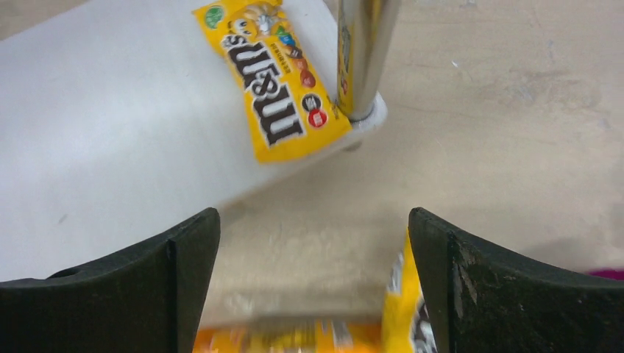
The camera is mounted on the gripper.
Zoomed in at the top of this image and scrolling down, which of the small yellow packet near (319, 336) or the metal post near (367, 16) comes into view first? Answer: The metal post.
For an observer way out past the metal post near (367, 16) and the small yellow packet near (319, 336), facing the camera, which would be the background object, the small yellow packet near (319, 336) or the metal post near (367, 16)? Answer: The metal post.
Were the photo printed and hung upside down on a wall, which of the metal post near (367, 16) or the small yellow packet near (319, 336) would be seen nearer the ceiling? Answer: The small yellow packet.
